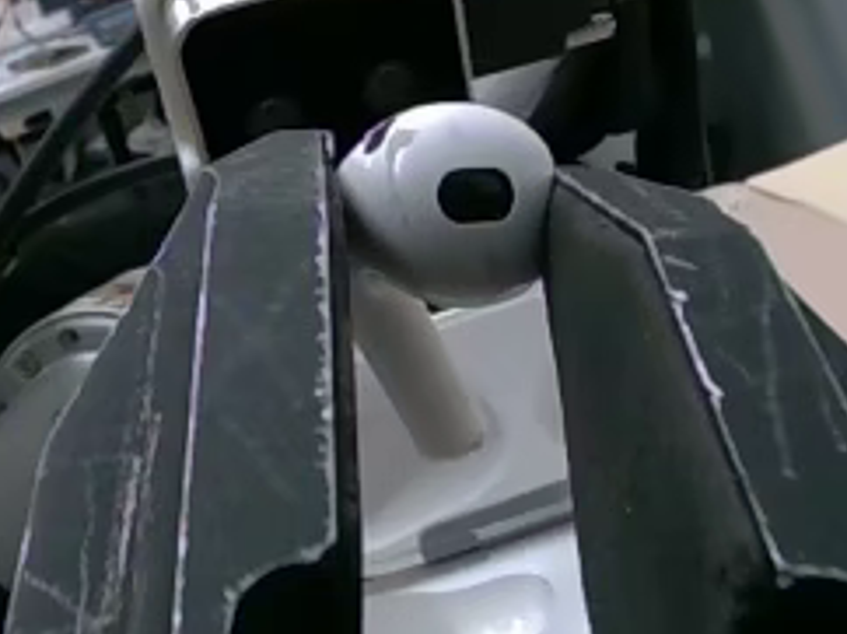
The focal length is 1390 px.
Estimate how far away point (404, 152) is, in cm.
10.3
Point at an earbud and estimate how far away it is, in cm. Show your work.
Location: (446, 187)
Opposite edges: (446, 103), (446, 302)
Apparent span = 302 - 103 = 199 px
Real span ~ 1.5 cm
Depth = focal length * real span / apparent span = 1390 * 1.5 / 199 = 10.5 cm
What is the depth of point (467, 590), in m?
0.457
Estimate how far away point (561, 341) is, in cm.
9.4
